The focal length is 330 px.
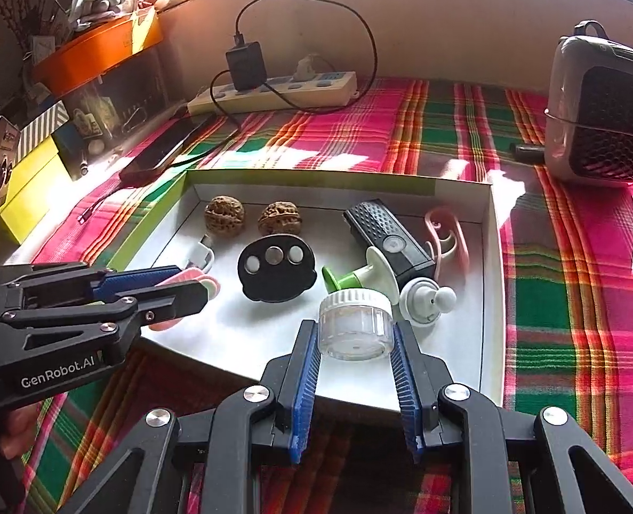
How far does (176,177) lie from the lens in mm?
334

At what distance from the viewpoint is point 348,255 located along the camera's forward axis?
0.688ft

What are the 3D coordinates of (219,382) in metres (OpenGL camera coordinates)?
(-0.052, -0.065, -0.157)

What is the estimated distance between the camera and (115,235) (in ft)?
0.941

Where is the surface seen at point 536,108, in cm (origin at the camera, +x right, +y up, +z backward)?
(28.5, 19.7, -32.8)

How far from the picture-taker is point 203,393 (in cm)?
16.4

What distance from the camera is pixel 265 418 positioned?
7.6cm

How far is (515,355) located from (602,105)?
20.0 centimetres

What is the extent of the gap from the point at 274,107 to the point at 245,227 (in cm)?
24.3

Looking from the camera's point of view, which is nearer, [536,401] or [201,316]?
[536,401]

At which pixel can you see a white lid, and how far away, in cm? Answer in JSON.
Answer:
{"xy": [356, 299], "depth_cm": 11.0}

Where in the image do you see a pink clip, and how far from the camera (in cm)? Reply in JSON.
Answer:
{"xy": [442, 238], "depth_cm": 18.9}

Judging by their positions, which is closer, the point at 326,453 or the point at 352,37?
the point at 326,453

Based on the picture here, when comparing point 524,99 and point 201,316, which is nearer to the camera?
point 201,316

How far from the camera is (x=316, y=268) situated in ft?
0.682

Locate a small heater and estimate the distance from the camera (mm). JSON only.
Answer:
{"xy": [602, 115], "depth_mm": 160}

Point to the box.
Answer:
(493,296)

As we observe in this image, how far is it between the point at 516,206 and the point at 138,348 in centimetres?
28.8

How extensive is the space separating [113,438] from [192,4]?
63.4cm

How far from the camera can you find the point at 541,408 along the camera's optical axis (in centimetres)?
12.1

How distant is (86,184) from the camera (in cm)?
39.8
